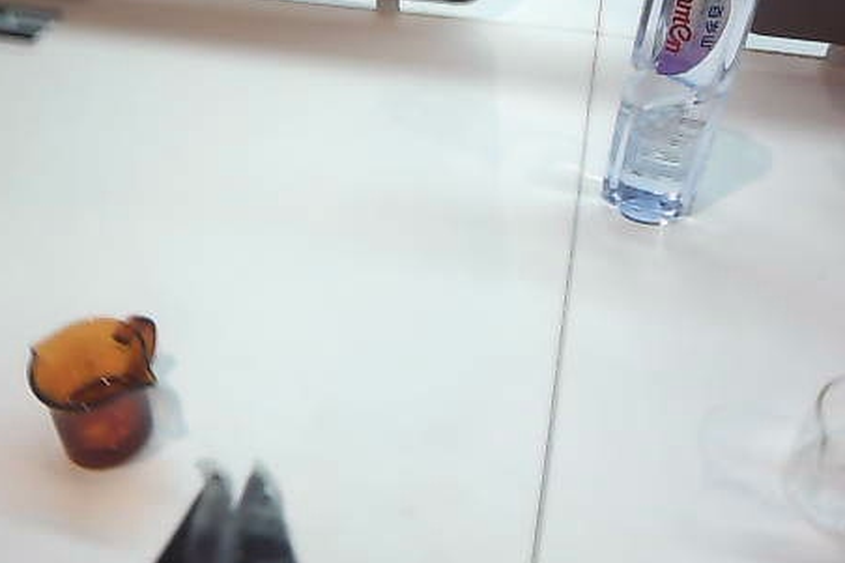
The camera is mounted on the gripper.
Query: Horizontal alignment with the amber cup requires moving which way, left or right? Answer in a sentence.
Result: I'm going with left.
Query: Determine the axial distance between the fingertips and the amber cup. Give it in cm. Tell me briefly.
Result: Still 26.8 cm.
